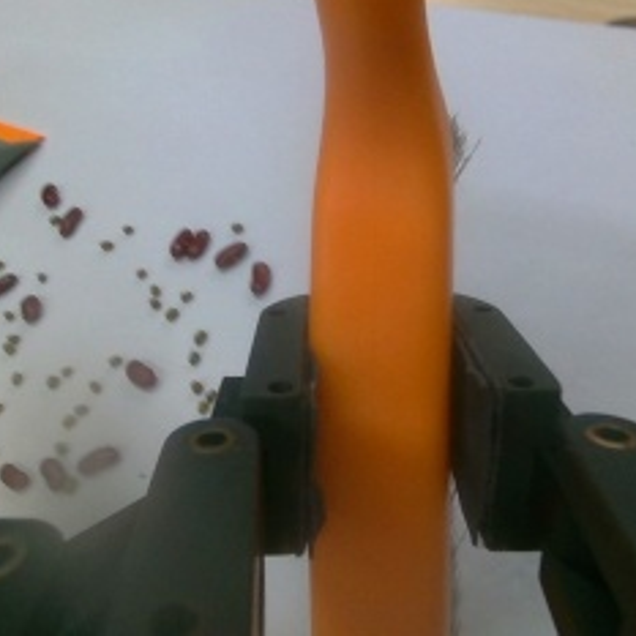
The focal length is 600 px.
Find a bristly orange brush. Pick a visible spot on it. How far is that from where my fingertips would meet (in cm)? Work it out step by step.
Where the fingertips would meet: at (368, 341), depth ≈ 11.2 cm
Bristly orange brush: at (380, 263), depth ≈ 8.8 cm
Forward = object depth − fingertip depth = 8.8 − 11.2 = -2.4 cm
Right of the fingertips ≈ 0.0 cm
Down from the fingertips ≈ -1.3 cm
Total distance = √(forward² + right² + down²) = √((-2.4)² + 0.0² + (-1.3)²) = 2.7 cm
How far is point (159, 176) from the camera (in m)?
0.312
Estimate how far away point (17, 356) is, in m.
0.262
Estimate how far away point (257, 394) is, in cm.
7.6
